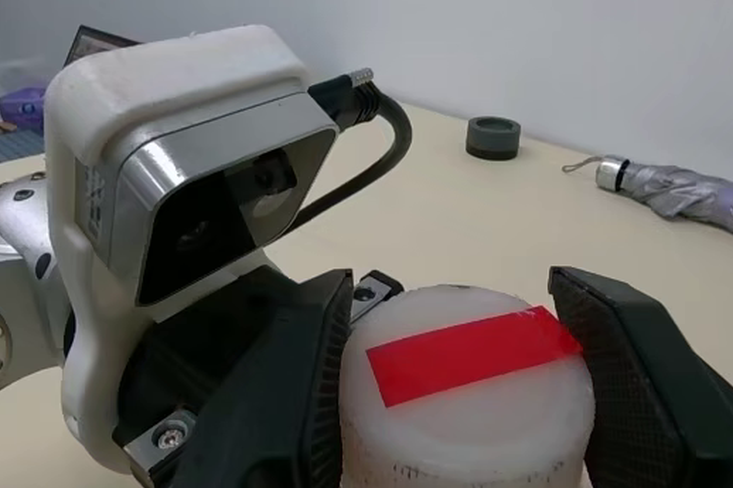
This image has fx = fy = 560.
The length of the red label strip seen at (425, 364) is what in cm? Round it. 3
